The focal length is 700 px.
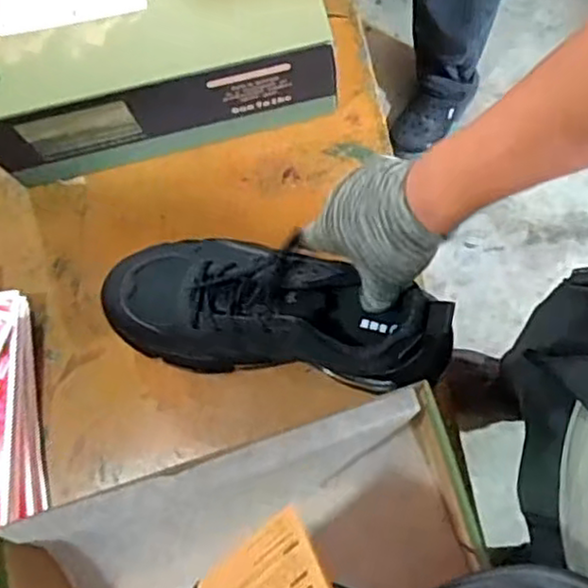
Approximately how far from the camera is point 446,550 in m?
0.603

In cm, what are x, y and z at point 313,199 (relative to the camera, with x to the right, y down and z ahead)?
(2.0, -9.4, 68.9)

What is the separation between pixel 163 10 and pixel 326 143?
0.202 m

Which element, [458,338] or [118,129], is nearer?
[118,129]

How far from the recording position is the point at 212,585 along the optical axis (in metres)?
0.417

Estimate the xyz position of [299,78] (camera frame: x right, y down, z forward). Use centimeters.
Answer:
(0.5, -20.1, 63.8)

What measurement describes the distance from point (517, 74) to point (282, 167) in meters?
1.064

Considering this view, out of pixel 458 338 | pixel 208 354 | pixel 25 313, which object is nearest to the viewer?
pixel 208 354

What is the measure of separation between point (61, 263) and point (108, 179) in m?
0.094

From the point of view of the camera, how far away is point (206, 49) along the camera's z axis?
59.7cm

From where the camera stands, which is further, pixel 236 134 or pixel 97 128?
pixel 236 134

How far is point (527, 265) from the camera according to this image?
1442 millimetres

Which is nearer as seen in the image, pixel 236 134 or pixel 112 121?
pixel 112 121

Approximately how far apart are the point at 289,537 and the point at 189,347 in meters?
0.232

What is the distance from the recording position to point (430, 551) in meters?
0.603

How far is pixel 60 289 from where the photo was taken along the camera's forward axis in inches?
26.98

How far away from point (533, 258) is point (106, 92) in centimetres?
108.5

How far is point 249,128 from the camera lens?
705mm

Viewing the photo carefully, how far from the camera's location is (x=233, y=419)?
2.133 ft

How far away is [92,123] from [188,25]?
12.2cm

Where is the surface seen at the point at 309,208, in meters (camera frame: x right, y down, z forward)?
(0.016, -0.085, 0.688)

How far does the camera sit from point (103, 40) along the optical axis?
0.608m

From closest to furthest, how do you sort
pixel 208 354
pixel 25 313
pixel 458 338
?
pixel 208 354
pixel 25 313
pixel 458 338
